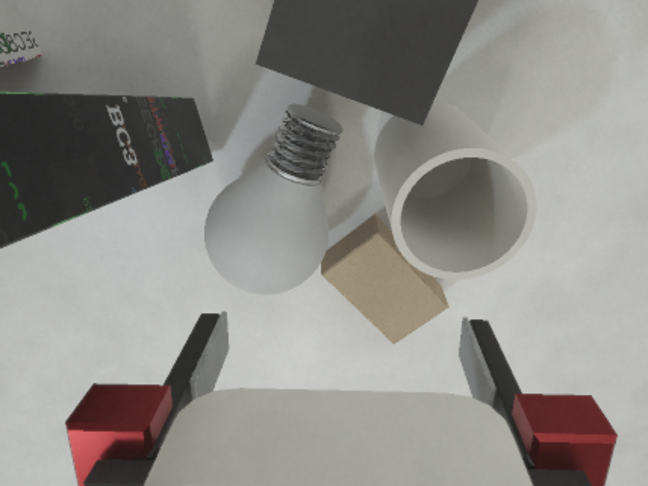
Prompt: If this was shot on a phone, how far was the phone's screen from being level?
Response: 29°

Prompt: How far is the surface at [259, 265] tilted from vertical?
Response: 88°

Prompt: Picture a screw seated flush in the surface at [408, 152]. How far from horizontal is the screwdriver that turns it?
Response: 0°

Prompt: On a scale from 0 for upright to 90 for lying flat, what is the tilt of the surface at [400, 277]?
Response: 90°

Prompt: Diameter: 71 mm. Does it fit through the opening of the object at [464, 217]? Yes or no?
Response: no

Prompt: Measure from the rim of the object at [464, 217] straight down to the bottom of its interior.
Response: 70 mm

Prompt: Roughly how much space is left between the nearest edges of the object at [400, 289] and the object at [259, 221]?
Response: 10 mm

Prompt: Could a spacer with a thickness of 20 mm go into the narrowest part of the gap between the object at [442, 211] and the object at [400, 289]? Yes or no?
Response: no

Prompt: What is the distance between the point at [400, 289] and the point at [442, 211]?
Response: 47 mm

